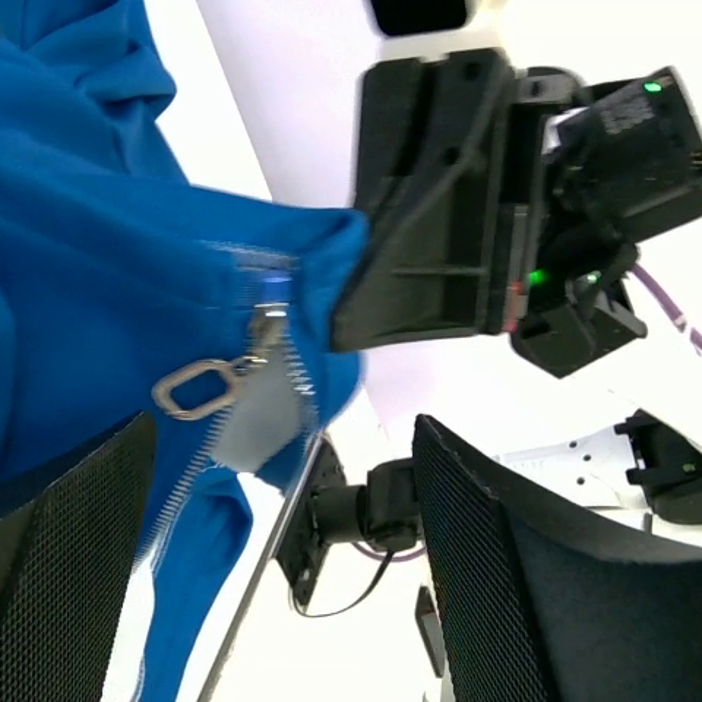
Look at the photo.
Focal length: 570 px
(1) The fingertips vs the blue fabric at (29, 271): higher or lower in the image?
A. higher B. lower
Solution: B. lower
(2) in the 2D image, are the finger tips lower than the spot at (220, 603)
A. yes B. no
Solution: B. no
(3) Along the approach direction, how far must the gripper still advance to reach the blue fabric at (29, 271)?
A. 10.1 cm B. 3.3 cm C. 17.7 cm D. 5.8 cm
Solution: B. 3.3 cm
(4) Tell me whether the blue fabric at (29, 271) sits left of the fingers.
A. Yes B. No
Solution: A. Yes
